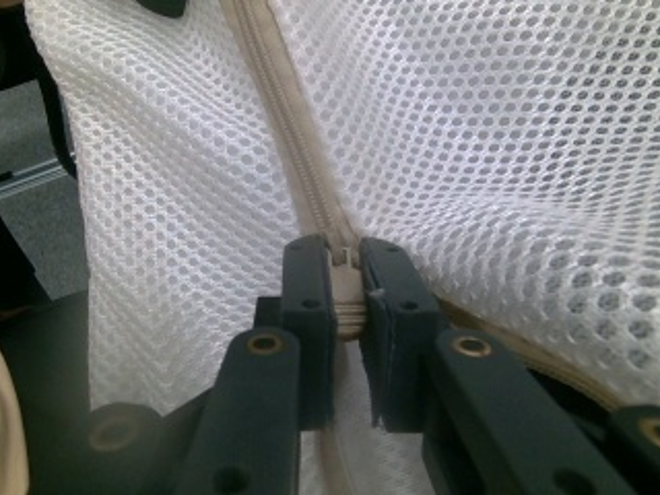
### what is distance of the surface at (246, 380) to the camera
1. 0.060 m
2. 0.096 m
1.

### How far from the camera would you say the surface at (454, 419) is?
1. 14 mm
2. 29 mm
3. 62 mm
3.

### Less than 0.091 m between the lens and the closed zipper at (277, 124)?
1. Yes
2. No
2.

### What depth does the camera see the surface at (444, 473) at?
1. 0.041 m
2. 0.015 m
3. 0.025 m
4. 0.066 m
4.

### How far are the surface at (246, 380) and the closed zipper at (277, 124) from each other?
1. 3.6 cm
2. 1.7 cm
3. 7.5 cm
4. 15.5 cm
3.

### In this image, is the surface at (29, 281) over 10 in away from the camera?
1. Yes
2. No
1.

